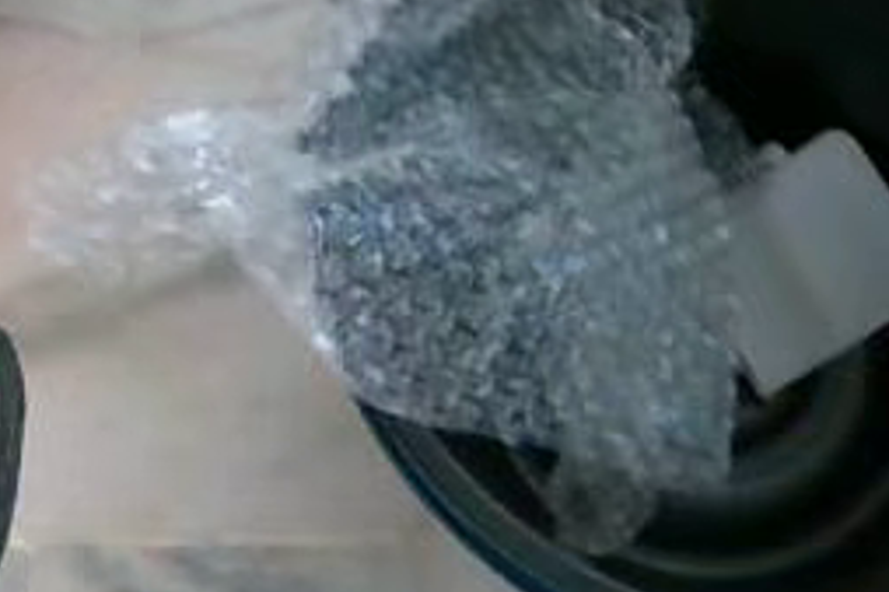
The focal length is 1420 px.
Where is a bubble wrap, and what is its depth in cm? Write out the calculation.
Location: (481, 208)
Edges: (323, 41), (712, 478)
Apparent size = sqrt((712 - 323)^2 + (478 - 41)^2) = 585 px
Physical size: about 18.8 cm
Depth = focal length * physical size / apparent size = 1420 * 18.8 / 585 = 45.6 cm
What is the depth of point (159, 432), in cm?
70.0
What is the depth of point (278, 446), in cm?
69.1
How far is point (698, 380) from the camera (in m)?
0.46
